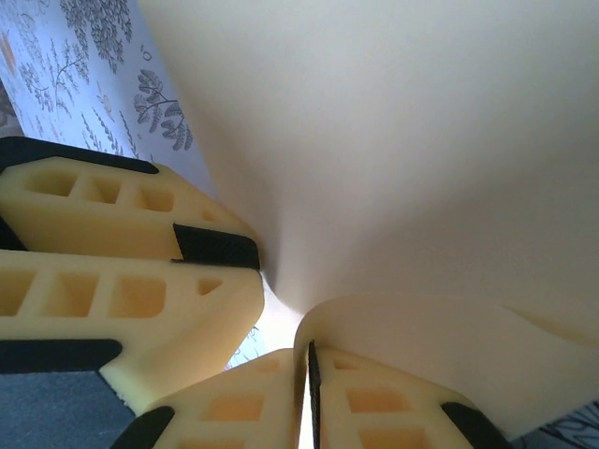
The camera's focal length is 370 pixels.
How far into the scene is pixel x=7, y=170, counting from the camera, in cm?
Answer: 8.5cm.
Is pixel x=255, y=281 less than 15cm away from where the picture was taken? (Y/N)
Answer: Y.
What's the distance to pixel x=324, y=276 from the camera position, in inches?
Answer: 3.2in.
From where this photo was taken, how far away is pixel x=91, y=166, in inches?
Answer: 3.8in.
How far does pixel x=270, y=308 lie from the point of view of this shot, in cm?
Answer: 11.0cm.
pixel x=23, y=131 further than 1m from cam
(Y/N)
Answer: N.
